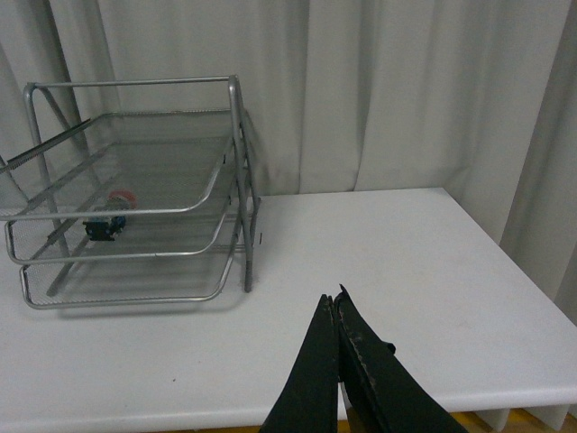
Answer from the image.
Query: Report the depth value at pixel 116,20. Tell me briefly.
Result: Along the camera's viewing axis, pixel 116,20 is 55.1 cm out.
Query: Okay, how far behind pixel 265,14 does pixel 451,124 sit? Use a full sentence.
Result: The front-to-back separation from pixel 265,14 back to pixel 451,124 is 11.0 cm.
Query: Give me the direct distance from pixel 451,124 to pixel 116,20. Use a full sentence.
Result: A straight line from pixel 451,124 to pixel 116,20 would be 60.1 cm long.
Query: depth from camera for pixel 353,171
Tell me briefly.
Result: Pixel 353,171 lies at roughly 72.3 cm from the camera.
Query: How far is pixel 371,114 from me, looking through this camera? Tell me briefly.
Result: Pixel 371,114 has a depth from the camera of 65.2 cm.
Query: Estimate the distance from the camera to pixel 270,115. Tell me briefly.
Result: Measured from the camera, pixel 270,115 is 65.2 cm away.
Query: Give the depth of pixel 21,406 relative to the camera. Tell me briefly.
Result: The camera's distance to pixel 21,406 comes out to 36.5 cm.
